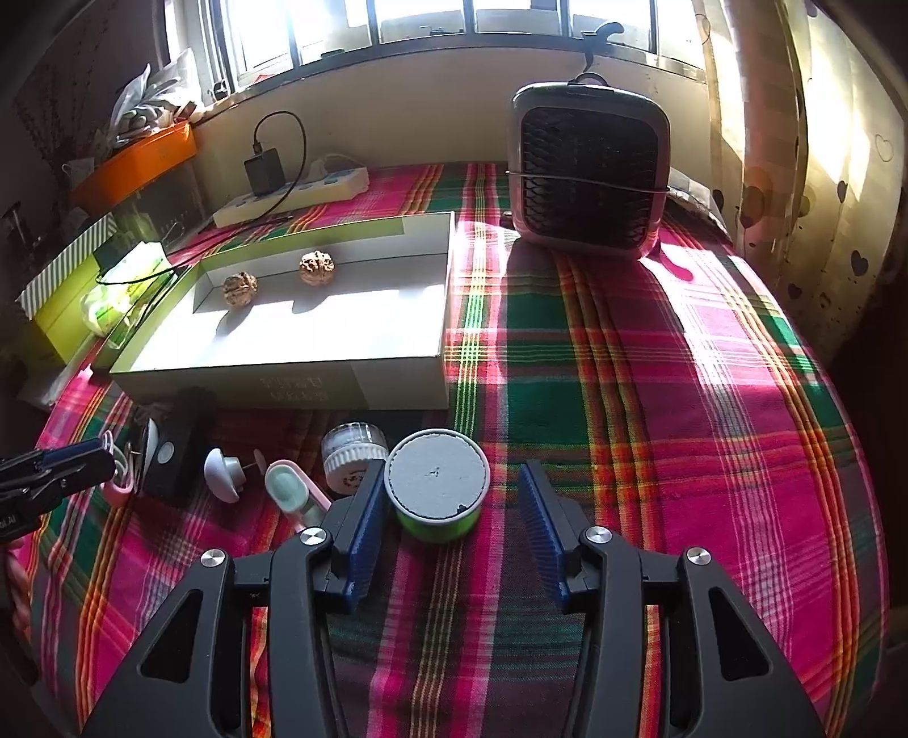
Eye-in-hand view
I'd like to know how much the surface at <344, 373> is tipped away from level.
88 deg.
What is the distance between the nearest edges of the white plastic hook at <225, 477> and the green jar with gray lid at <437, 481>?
74 mm.
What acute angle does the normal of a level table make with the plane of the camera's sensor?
47 deg.
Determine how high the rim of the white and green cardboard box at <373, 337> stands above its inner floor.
34 mm.
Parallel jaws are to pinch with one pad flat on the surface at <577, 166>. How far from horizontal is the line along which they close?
7 deg.
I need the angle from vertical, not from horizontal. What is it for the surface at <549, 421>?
90 deg.
